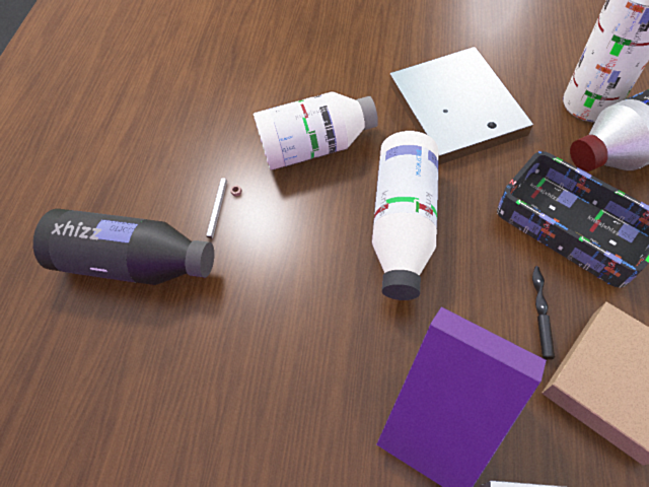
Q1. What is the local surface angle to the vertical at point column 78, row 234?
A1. 78°

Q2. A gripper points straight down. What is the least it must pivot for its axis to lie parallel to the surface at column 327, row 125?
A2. 46°

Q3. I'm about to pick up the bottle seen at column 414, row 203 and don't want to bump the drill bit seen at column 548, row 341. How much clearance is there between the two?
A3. 8.4 centimeters

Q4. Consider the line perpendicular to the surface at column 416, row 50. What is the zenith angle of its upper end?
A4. 0°

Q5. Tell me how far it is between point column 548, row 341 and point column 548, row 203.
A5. 13.3 centimeters

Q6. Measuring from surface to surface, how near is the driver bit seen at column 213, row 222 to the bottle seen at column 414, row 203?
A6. 14.8 centimeters

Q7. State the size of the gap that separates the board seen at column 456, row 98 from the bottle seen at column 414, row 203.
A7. 0.7 centimeters

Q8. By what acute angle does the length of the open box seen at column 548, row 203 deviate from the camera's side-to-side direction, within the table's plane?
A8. 42°

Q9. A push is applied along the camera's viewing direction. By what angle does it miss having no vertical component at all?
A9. 60°

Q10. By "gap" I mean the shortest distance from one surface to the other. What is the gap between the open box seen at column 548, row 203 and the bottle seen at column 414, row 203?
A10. 5.6 centimeters

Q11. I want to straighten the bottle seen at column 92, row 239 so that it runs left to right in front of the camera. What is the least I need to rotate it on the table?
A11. 11°

